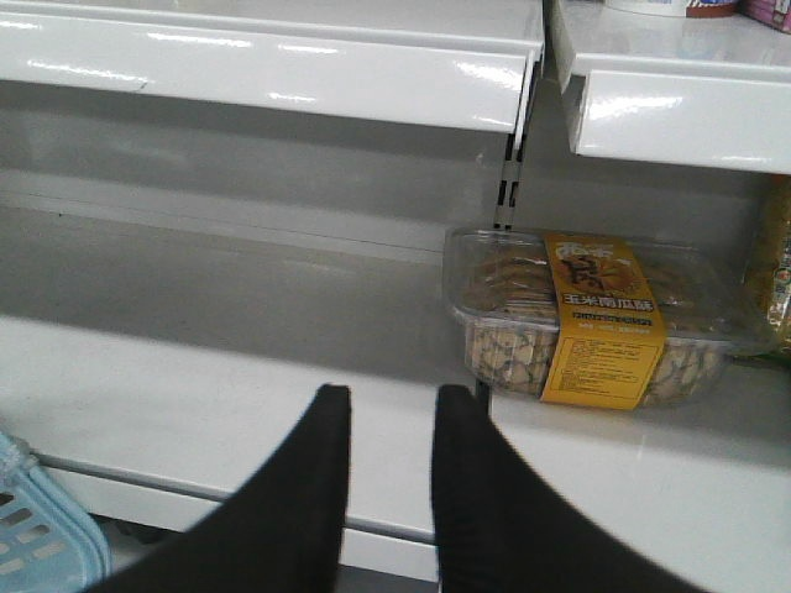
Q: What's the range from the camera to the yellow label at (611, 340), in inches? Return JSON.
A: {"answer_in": 17.2}
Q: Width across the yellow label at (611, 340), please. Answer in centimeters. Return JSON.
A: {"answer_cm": 7.4}
